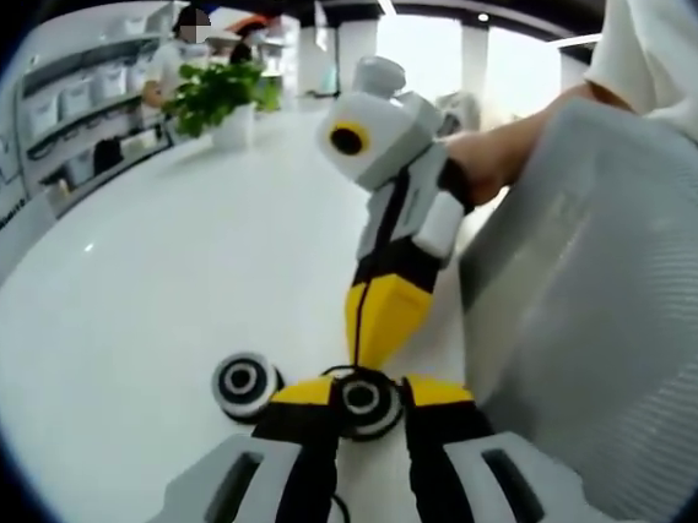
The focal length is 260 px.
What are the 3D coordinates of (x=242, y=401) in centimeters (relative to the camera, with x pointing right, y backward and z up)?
(-5.8, -11.8, -7.5)

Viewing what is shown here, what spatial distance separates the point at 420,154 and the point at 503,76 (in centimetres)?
545.7

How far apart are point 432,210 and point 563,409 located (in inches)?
5.25

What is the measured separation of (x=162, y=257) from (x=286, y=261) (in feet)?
0.547

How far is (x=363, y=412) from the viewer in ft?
0.374

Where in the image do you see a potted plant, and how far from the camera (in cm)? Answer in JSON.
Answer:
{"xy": [217, 90], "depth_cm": 53.0}

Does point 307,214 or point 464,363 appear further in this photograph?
point 307,214

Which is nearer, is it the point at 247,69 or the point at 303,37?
the point at 247,69

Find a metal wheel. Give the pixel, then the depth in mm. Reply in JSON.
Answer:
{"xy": [367, 402], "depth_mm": 120}

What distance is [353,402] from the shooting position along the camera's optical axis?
12.0 centimetres

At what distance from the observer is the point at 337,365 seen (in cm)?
15.6

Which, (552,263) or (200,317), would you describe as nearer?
(552,263)

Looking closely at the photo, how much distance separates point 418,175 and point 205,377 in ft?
0.631

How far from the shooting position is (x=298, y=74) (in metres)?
3.981

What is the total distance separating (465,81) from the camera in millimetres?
3695

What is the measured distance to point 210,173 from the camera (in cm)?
50.1

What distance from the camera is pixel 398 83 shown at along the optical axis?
13.8 centimetres

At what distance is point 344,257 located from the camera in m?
0.245

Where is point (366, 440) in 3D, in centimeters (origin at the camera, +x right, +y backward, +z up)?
(0.8, -11.6, -9.6)
